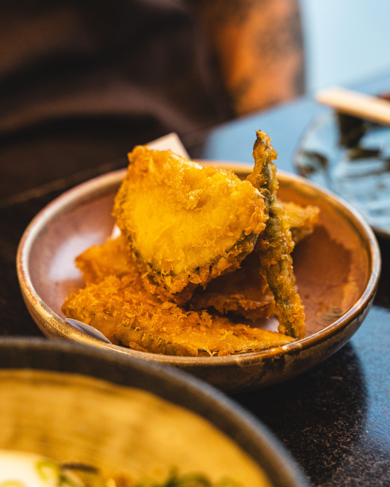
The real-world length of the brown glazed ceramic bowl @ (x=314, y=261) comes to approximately 16.6 centimeters.
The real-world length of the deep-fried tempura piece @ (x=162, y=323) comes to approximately 9.0 centimeters.
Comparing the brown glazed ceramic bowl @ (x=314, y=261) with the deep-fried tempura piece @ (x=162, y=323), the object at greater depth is the brown glazed ceramic bowl.
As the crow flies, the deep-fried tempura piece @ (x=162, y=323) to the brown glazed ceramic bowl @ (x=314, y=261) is 10.0 centimeters.
